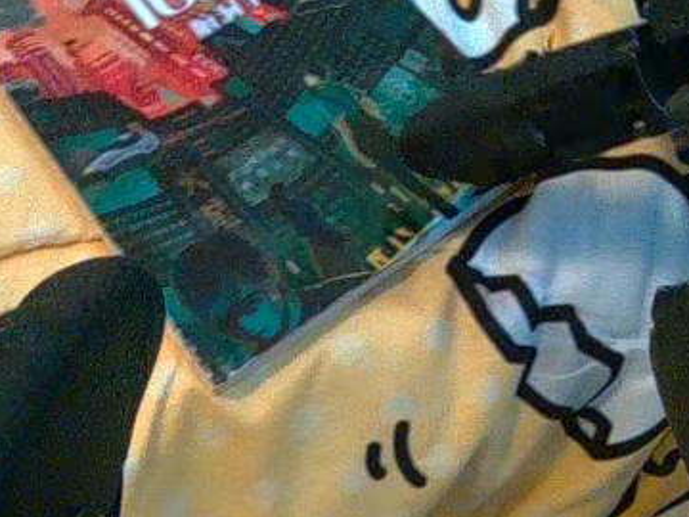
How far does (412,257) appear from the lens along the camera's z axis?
264 mm

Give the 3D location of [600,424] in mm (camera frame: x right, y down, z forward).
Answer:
(96, 62, 293)

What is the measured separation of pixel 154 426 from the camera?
24.2cm

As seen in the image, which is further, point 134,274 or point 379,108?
point 379,108

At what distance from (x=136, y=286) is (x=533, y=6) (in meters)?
0.26

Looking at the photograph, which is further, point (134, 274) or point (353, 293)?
point (353, 293)

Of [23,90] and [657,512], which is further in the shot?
[657,512]

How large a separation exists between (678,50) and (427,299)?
0.357 feet

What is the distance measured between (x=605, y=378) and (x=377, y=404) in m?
0.08

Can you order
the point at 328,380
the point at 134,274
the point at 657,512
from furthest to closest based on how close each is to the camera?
the point at 657,512
the point at 328,380
the point at 134,274

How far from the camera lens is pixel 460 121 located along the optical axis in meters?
0.24

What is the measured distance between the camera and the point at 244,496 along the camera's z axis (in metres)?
0.26

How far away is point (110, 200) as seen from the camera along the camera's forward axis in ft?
0.86

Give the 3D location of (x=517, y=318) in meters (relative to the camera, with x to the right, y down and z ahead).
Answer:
(0.058, 0.020, 0.263)

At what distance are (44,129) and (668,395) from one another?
0.768ft

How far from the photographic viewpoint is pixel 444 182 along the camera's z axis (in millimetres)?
272

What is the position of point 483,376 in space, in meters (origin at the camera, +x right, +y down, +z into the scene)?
(0.047, 0.040, 0.263)

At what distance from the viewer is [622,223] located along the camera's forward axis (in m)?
0.27

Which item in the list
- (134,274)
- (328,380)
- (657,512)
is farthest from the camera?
(657,512)

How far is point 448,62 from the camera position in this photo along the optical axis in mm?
292

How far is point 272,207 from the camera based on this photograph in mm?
266

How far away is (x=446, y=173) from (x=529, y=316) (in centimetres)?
5.6

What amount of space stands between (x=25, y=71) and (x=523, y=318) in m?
0.20
